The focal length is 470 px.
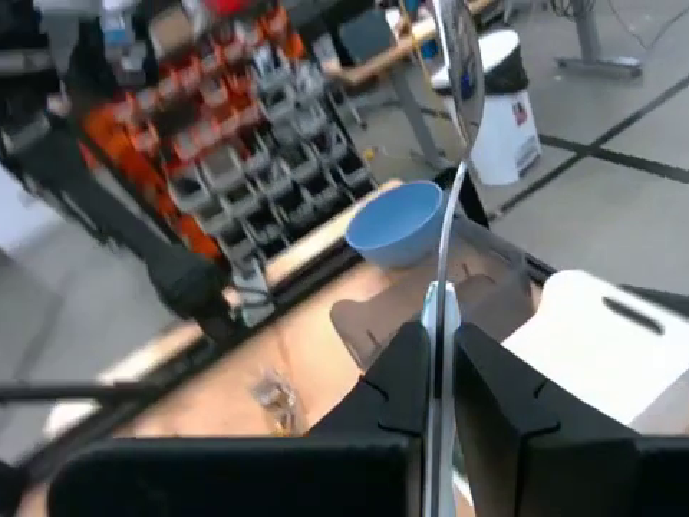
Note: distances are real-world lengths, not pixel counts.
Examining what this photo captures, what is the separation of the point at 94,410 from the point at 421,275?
54.9 centimetres

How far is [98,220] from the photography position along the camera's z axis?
65.2cm

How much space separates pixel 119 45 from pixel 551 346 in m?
0.415

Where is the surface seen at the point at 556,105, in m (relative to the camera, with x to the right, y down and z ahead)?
(1.255, -0.906, 2.624)

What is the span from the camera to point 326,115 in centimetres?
223.1

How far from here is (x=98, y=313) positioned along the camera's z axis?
3.379 m

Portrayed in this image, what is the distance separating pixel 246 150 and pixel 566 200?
4.833 feet

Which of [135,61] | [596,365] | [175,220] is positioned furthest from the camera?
[175,220]

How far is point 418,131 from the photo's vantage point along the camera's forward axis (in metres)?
2.671

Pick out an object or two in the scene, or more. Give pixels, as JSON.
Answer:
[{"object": "teal-handled spoon", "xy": [467, 86]}, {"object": "blue bowl", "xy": [396, 227]}]

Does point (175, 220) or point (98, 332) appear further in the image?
point (98, 332)

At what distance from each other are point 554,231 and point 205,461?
6.514 feet

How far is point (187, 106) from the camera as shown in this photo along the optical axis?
2.127 meters

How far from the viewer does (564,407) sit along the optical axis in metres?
0.062

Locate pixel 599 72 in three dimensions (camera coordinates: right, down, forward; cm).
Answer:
(155.7, -113.7, 267.4)

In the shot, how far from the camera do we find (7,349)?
3.672 m

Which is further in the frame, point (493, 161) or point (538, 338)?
point (493, 161)

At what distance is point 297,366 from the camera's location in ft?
2.012
